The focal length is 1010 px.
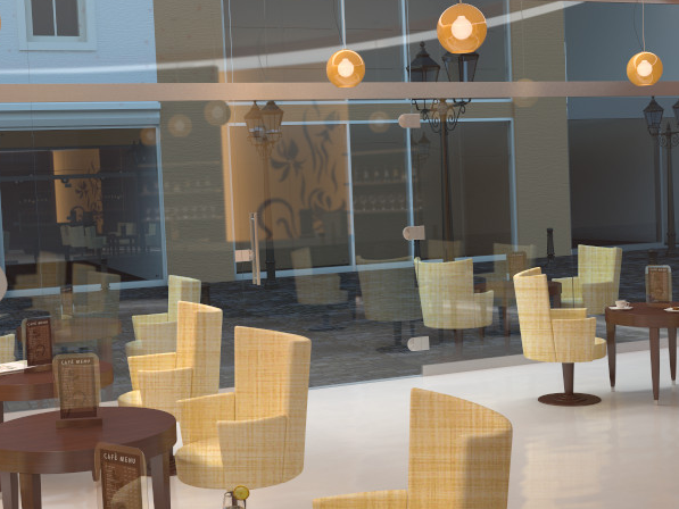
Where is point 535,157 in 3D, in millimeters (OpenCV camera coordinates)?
(1830, -911, 9493)

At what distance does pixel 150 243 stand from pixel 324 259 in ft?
5.00

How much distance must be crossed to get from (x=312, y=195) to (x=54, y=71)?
93.0 inches

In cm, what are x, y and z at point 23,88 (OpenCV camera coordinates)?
(-244, -129, 771)

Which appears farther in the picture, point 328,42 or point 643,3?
point 643,3

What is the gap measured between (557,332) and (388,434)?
1541 mm

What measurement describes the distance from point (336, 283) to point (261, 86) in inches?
71.1

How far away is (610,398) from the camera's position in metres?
7.91

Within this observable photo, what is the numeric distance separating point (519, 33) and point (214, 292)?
12.2 feet

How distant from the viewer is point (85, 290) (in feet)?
26.1

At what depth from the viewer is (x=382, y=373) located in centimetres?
899

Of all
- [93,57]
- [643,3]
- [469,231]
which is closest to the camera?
[93,57]

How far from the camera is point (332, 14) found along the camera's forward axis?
8.66 m

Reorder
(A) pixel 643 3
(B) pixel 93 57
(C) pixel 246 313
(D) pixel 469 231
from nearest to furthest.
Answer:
1. (B) pixel 93 57
2. (C) pixel 246 313
3. (D) pixel 469 231
4. (A) pixel 643 3

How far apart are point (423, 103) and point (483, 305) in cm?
193

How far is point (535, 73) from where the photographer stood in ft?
31.0

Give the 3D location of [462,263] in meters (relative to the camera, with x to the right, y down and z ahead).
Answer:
(1.12, 0.08, 9.24)

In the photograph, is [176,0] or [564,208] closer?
[176,0]

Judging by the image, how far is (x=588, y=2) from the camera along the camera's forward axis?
31.7 feet

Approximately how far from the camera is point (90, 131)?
7927 mm

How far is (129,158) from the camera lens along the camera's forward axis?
8046 millimetres

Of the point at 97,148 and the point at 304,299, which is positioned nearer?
the point at 97,148

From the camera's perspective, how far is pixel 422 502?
11.1ft
